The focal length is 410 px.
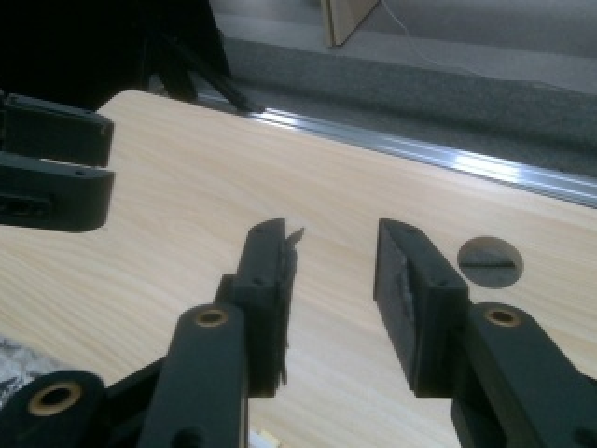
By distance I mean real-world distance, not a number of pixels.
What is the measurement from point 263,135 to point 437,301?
422 millimetres

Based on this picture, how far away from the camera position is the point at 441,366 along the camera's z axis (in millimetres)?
79

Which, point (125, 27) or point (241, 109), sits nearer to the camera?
point (125, 27)

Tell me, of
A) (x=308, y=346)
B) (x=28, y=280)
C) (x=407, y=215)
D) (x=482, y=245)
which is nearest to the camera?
(x=308, y=346)

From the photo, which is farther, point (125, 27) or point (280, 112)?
point (280, 112)

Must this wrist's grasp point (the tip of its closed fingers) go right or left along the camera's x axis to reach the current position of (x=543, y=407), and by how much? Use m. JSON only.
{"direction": "right", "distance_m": 0.024}

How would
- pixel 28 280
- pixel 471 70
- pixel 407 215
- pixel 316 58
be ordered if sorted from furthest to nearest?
pixel 316 58
pixel 471 70
pixel 28 280
pixel 407 215

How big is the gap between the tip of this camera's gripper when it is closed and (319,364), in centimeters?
21.3

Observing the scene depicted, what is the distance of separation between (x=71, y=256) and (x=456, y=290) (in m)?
0.431

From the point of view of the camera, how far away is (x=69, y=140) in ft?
0.567

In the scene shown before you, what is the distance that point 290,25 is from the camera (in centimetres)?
186.8

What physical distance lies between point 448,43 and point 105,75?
48.96 inches

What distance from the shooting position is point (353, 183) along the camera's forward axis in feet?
1.324

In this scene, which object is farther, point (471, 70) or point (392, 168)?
point (471, 70)

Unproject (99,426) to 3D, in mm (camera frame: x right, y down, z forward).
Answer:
(-27, 27, 54)

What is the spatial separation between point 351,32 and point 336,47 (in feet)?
0.367

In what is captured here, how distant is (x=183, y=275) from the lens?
375 millimetres

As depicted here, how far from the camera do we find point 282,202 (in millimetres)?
407

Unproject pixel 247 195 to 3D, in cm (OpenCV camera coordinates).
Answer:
(-5.3, -3.0, 42.2)

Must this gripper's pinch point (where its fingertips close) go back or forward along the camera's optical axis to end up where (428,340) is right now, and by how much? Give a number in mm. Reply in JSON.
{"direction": "back", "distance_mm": 35}

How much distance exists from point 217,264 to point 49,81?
1.064 metres

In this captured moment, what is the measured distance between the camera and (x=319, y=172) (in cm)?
42.2

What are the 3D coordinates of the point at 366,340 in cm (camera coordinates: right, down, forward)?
(5.2, 8.8, 30.7)

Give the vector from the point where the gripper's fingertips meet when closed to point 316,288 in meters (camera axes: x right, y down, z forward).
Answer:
(0.007, 0.046, 0.229)

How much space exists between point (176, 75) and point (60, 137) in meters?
1.465

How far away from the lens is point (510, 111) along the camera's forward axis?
4.226 ft

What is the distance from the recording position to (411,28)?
1.655 m
